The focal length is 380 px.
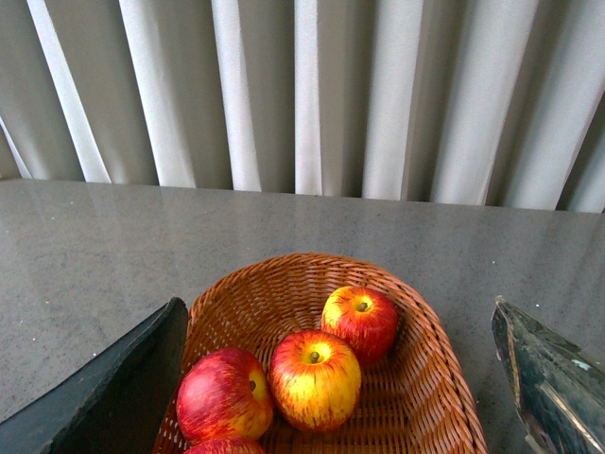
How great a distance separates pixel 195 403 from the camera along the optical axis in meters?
0.25

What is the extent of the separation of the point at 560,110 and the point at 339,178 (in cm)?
36.1

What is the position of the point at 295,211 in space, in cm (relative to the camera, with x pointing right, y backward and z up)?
(-1.1, -66.2, 3.7)

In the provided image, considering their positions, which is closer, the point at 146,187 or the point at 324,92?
the point at 324,92

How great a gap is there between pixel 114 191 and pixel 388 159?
1.735 feet

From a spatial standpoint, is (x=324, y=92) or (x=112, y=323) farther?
(x=324, y=92)

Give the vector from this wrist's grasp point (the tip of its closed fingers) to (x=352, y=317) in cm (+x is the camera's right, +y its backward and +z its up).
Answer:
(3.6, -23.3, -5.4)

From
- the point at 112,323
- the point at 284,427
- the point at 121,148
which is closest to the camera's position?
the point at 284,427

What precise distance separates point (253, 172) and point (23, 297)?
39.8cm

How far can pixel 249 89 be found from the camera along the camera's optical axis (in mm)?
600

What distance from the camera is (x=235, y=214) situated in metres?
0.66

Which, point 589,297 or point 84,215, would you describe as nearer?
point 589,297

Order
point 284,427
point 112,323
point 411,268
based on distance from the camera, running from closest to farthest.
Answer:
point 284,427 < point 112,323 < point 411,268

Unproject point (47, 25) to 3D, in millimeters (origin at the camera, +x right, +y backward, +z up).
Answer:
(-383, -563, 313)

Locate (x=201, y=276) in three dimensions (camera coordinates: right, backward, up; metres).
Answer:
(-0.134, -0.506, -0.059)

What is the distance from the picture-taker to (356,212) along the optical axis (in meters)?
0.66

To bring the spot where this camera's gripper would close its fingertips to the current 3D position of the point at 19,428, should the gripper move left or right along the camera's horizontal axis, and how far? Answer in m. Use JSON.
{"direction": "left", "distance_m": 0.053}

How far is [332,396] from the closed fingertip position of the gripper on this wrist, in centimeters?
19.5

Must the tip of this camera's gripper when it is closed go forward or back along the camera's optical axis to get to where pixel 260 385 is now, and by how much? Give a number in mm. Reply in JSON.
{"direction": "forward", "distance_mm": 177}

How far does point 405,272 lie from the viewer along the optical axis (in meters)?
0.51

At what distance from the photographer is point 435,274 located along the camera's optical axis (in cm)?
50.6

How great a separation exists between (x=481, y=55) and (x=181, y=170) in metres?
0.54

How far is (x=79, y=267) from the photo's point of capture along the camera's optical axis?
53.0cm

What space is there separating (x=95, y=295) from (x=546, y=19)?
28.71 inches

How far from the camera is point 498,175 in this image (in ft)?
2.21

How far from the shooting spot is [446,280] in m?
0.50

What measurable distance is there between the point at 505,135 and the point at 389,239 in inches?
10.63
